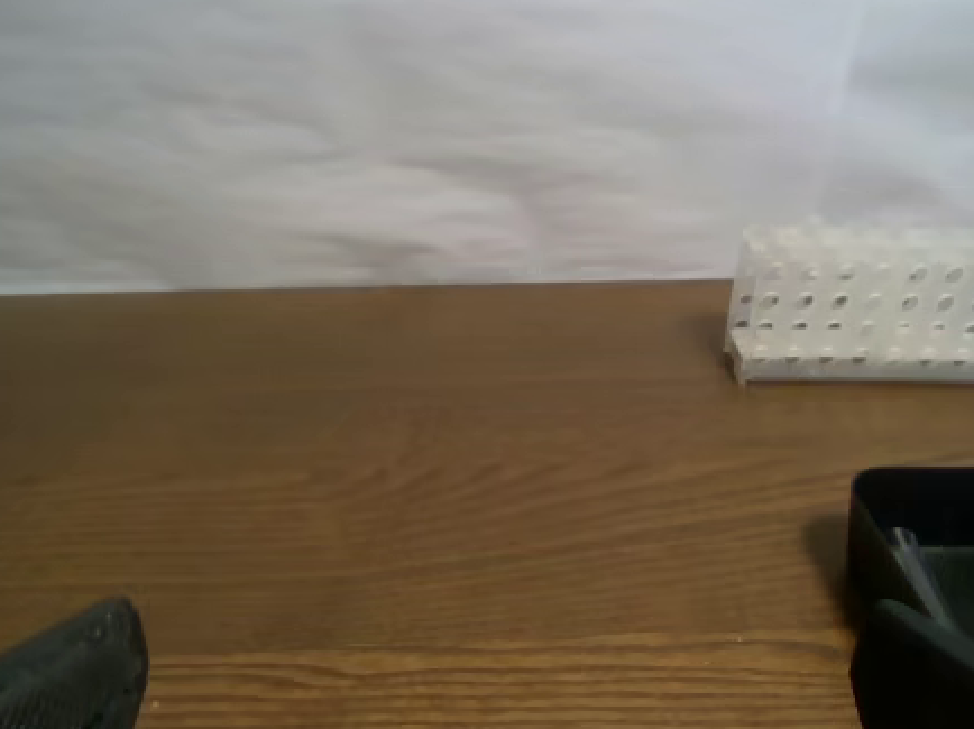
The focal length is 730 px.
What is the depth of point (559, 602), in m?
0.327
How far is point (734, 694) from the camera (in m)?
0.284
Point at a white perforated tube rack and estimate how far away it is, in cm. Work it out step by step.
Location: (880, 306)
Endpoints: (884, 380), (886, 232)
Size in pixels = √((886 − 884)² + (380 − 232)²) = 148 px
Actual size ≈ 9.7 cm
Distance = focal length × actual size / size in pixels = 730 × 9.7 / 148 = 47.8 cm
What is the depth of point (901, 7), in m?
0.534
